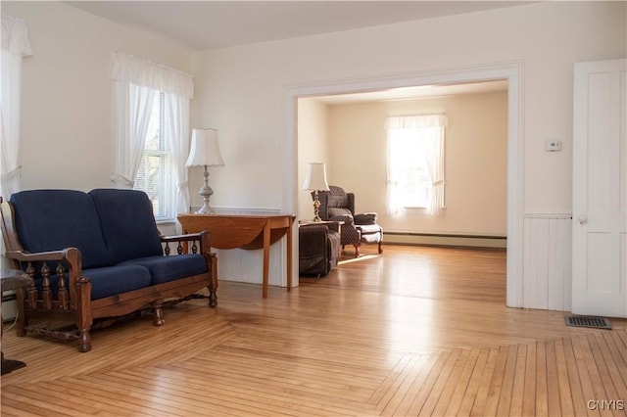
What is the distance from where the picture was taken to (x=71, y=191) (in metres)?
3.39

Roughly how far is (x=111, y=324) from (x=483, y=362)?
2.36 m

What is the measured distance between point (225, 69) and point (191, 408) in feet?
12.0

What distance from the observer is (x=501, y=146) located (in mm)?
7512

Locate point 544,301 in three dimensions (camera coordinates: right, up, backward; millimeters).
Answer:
(1758, -705, -3662)

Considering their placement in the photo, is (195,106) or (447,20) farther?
(195,106)

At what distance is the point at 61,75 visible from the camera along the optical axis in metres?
3.66

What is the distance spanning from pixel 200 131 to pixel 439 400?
3284 mm

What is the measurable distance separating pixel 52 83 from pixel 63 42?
1.13 ft

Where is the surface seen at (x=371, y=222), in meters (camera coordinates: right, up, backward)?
(0.85, -0.21, -7.04)

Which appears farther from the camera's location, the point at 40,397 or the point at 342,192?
the point at 342,192

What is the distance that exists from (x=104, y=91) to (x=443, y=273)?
382 centimetres

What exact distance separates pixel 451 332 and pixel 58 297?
239 cm

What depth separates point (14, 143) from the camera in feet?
10.7

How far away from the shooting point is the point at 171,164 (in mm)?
4766

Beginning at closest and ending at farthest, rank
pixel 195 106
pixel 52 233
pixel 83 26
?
pixel 52 233 < pixel 83 26 < pixel 195 106

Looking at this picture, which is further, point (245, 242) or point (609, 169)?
point (245, 242)

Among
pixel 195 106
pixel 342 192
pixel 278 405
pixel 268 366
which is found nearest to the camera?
pixel 278 405

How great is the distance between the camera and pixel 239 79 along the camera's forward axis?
189 inches

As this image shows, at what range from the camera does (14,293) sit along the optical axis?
127 inches

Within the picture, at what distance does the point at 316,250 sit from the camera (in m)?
5.13

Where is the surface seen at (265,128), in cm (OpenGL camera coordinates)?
(-46, 78, -468)

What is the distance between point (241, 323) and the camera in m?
3.31
